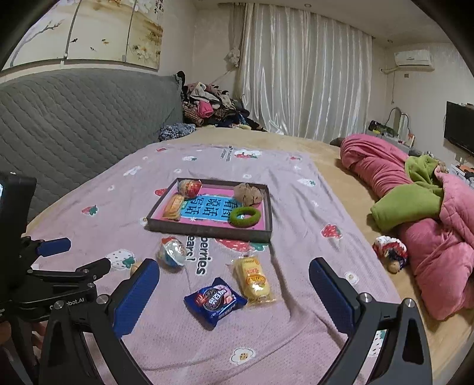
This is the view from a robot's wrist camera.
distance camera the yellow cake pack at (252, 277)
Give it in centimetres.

Approx. 28.6 cm

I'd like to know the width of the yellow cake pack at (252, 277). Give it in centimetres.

Approx. 4.7 cm

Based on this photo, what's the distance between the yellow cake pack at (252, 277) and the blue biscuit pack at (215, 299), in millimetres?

Approx. 73 mm

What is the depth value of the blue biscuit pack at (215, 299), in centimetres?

Approx. 24.8 cm

